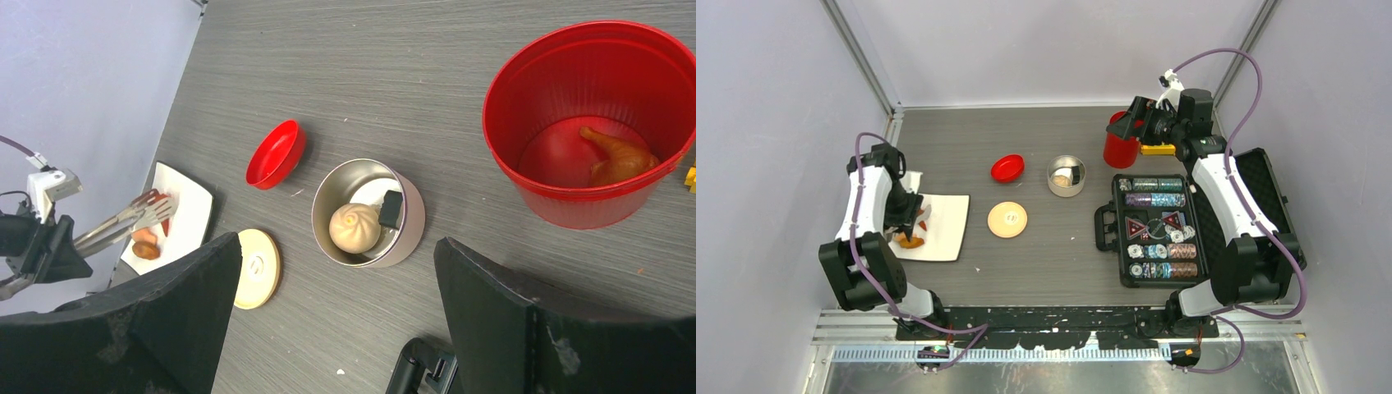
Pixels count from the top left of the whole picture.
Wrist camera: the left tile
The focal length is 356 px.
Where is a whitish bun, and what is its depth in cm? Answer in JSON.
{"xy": [354, 227], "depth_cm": 39.2}
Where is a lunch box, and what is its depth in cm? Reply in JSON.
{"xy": [410, 226], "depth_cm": 35.7}
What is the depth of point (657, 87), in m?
0.220
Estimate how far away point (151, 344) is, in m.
0.080
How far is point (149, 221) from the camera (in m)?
0.622
